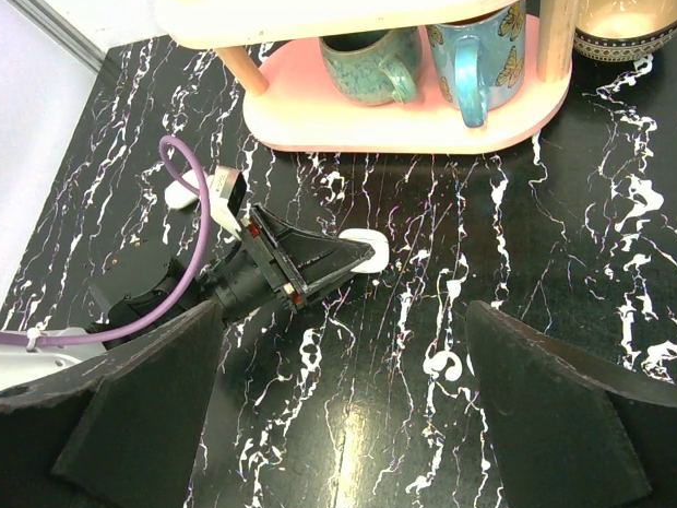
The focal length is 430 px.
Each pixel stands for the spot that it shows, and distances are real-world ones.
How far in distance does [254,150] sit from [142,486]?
0.53 metres

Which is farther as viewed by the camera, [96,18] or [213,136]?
[96,18]

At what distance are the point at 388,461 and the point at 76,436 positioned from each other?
1.174 ft

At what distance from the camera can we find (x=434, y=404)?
1.258ft

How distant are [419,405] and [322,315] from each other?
135mm

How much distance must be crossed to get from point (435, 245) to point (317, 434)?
0.723 ft

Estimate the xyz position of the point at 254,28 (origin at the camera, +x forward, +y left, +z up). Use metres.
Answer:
(0.360, 0.070, 0.190)

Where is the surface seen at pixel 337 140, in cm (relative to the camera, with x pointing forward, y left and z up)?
(50.1, 0.0, 13.3)

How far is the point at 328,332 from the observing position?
1.467ft

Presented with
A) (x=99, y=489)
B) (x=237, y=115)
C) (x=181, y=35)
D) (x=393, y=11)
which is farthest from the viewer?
(x=237, y=115)

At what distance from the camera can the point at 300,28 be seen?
0.34 meters

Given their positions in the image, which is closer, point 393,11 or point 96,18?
point 393,11

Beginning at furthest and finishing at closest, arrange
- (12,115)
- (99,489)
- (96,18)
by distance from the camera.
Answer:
1. (96,18)
2. (12,115)
3. (99,489)

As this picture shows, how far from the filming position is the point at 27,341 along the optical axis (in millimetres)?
309

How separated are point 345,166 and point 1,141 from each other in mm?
592

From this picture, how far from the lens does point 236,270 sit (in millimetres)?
398

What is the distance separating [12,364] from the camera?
28.9 cm

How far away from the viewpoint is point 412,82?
41.0cm

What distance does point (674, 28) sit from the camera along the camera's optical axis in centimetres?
37.3

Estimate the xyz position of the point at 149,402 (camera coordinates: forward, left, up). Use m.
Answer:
(0.096, 0.043, -0.033)

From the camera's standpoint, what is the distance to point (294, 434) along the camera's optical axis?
0.42 m

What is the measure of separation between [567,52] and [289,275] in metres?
0.33

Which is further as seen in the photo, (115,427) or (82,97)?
(82,97)
